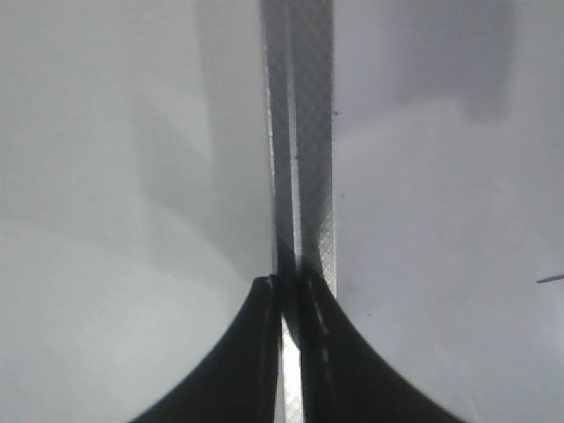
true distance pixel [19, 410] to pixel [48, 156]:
9.6 cm.
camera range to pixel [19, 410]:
15.7 cm.
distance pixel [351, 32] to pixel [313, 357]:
8.3 cm.
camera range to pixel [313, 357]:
8.2 cm.
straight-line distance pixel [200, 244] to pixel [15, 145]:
6.1 cm.
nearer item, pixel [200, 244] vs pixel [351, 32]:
Pixel [351, 32].
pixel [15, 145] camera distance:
12.8 cm.
